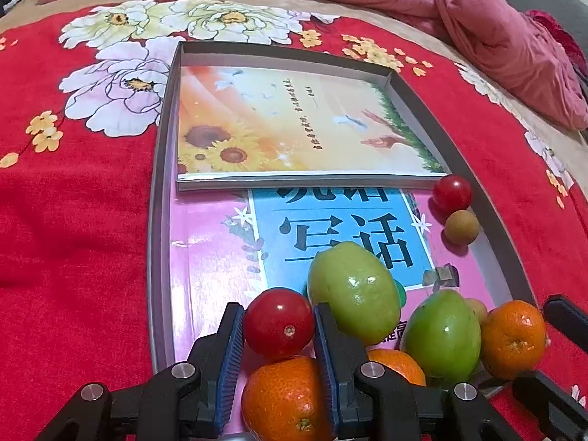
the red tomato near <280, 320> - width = 0.026 m
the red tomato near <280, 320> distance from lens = 0.107 m
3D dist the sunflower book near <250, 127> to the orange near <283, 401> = 0.173 m
